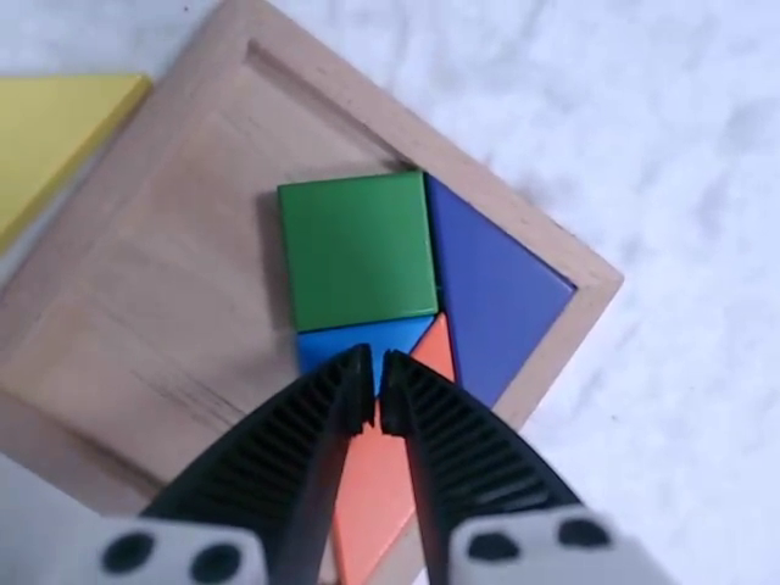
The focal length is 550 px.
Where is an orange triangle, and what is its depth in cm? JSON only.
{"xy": [374, 502], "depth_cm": 13.9}
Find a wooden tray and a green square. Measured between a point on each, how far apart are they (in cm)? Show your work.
Wooden tray: at (148, 334), depth ≈ 13.5 cm
Green square: at (356, 232), depth ≈ 13.2 cm
Difference across the image ≈ 5.7 cm
Depth difference = 13.5 - 13.2 = 0.3 cm
Distance = sqrt(difference across the image^2 + depth difference^2) = sqrt(5.7^2 + 0.3^2) = 5.7 cm
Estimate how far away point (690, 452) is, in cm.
15.4
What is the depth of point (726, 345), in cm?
15.5
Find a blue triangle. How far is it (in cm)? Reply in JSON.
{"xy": [318, 346], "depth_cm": 13.5}
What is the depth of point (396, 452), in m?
0.140
